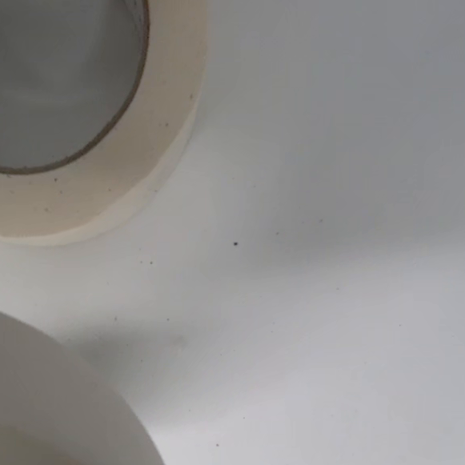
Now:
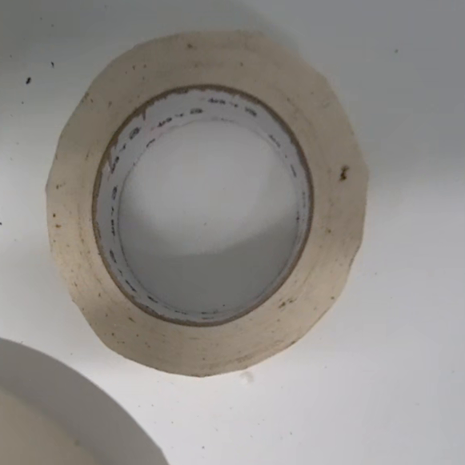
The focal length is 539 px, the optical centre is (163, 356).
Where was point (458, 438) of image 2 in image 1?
[408, 399]
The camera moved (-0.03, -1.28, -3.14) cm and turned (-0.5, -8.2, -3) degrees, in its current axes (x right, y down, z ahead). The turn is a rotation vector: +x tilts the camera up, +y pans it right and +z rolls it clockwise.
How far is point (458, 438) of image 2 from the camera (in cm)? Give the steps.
Match in image 1: (408, 399)
Lens distortion: small, but non-square pixels can throw off triangulation
Estimated depth ≈ 22.9 cm
